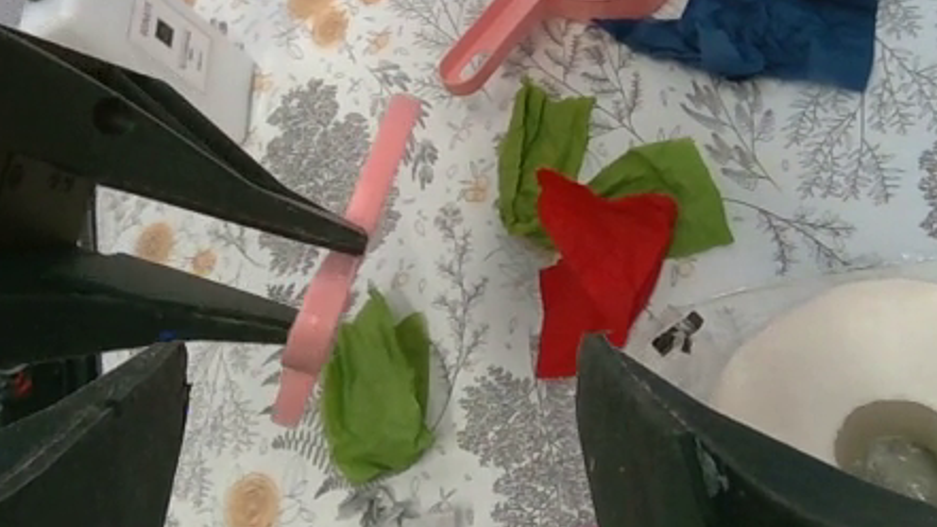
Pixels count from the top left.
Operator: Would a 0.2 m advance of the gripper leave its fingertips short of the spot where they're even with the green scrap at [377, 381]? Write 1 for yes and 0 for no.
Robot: 0
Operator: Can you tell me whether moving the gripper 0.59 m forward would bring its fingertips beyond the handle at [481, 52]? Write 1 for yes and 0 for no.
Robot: 1
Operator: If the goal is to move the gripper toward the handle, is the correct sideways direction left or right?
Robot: right
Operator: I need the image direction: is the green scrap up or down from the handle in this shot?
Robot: down
